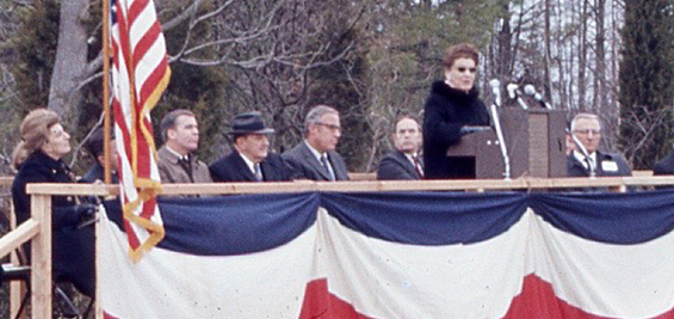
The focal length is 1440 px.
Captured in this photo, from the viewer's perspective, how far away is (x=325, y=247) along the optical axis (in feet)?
26.6

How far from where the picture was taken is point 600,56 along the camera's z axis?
1466 inches

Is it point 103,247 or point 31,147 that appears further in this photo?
point 31,147

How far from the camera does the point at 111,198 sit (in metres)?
7.26

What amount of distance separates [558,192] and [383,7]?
1766 centimetres

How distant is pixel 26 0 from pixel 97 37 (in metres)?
3.18

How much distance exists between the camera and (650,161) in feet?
84.8

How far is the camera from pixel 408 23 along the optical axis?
27535mm

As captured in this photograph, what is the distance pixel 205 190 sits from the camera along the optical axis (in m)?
7.58

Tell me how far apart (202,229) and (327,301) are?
3.20 ft

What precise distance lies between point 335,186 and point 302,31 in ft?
55.7

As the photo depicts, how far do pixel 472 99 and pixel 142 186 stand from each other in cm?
338

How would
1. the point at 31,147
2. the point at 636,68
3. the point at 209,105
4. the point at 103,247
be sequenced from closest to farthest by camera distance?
1. the point at 103,247
2. the point at 31,147
3. the point at 209,105
4. the point at 636,68

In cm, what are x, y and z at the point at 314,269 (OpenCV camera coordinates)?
(-13, 61, 804)

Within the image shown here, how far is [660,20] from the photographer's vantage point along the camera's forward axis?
26366 millimetres

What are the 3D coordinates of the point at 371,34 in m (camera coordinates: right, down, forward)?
(0.62, -2.25, 25.86)

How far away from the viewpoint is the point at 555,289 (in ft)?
30.7

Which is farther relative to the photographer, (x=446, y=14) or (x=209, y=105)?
(x=446, y=14)

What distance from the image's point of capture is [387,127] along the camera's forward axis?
2495 cm

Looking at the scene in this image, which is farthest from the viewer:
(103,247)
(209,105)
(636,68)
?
(636,68)

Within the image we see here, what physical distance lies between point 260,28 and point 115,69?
17046 millimetres

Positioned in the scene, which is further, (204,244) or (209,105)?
(209,105)

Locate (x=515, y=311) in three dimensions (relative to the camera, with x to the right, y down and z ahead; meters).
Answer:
(1.13, 0.96, 9.06)
